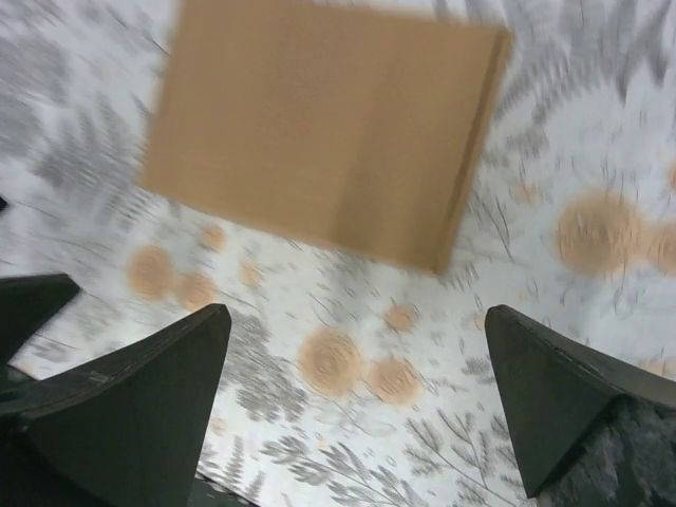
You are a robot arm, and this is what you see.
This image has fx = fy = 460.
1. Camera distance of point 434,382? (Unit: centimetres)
I'd estimate 26.6cm.
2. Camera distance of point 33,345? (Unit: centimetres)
I'd estimate 36.5cm.
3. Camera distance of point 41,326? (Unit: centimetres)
I'd estimate 19.6cm.
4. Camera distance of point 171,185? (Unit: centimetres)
I'd estimate 29.3cm.
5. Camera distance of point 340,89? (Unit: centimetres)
I'd estimate 25.6cm.
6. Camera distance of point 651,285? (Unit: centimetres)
I'd estimate 23.2cm.
